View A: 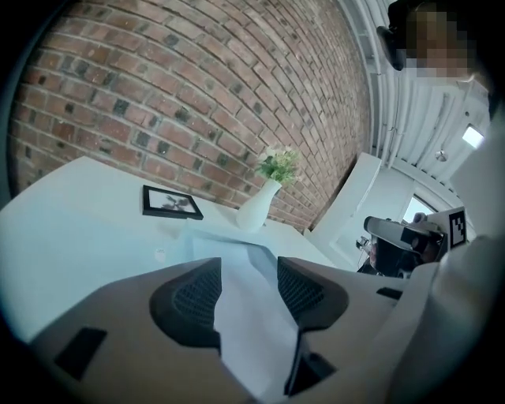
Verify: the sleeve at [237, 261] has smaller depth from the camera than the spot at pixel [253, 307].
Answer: No
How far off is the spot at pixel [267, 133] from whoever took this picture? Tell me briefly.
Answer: Roughly 465 millimetres from the viewpoint.
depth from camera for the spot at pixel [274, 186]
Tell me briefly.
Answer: The camera is 394 millimetres from the spot at pixel [274, 186].
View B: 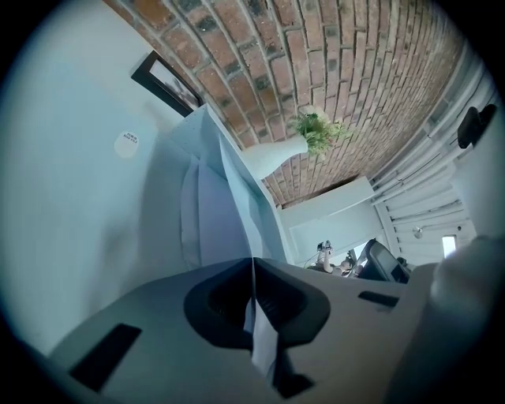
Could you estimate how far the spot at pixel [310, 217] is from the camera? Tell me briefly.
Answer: The spot at pixel [310, 217] sits about 1363 millimetres away.
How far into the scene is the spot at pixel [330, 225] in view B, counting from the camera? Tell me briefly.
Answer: Around 1634 millimetres.
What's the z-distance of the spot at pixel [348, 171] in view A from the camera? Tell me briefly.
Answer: That's 1310 millimetres.
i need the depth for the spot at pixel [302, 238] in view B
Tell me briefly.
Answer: 1658 millimetres or so.
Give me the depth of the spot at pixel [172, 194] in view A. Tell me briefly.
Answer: 324 millimetres, roughly.
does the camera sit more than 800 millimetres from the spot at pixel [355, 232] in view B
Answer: Yes
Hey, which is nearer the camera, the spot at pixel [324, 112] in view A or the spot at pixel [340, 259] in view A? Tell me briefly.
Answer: It's the spot at pixel [324, 112] in view A.
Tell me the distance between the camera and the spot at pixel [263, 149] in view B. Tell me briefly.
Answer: Approximately 308 millimetres.
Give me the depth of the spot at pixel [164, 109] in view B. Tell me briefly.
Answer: Approximately 116 millimetres.
